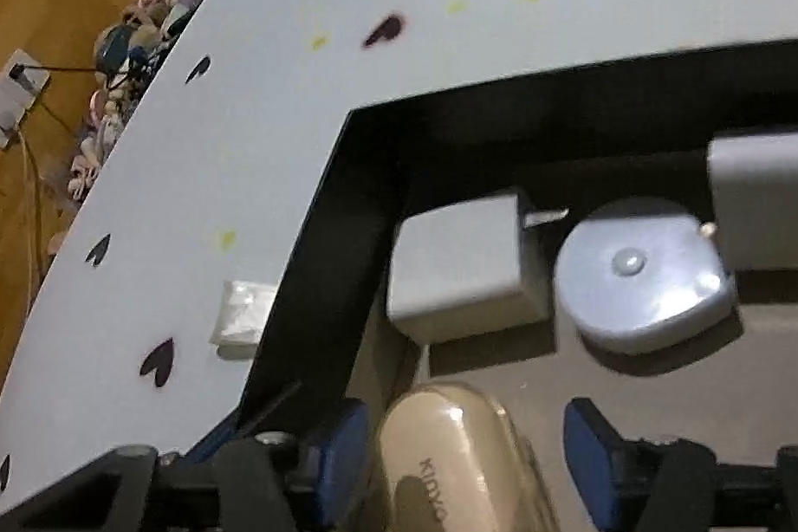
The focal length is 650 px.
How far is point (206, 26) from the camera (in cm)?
54.9
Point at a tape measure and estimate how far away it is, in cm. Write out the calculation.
Pixel: (646, 275)
Edge pixels: (566, 313), (713, 240)
Size in the image = sqrt((713 - 566)^2 + (313 - 240)^2) = 164 px
True size ≈ 5.2 cm
Depth = focal length * true size / size in the image = 650 * 5.2 / 164 = 20.6 cm
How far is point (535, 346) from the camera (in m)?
0.219
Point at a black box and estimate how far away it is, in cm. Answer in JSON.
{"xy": [318, 257], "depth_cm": 20.9}
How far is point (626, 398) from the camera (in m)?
0.195
